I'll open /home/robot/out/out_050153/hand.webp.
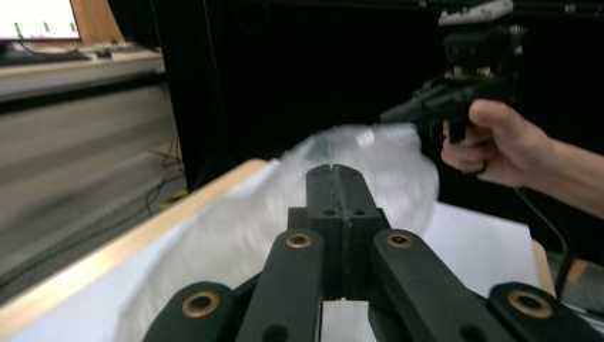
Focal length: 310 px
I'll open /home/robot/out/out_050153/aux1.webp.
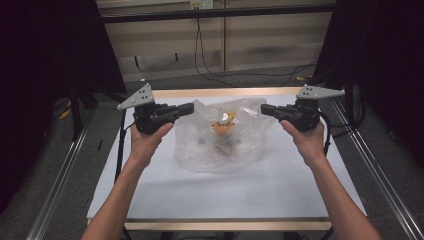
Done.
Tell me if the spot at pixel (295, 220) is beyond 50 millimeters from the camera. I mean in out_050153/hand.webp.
yep
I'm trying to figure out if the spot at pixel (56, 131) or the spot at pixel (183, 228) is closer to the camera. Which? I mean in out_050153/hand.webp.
spot at pixel (183, 228)
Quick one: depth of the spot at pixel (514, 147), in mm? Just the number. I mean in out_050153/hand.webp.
280
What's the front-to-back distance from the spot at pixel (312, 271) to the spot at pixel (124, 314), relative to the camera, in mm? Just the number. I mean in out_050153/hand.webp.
286
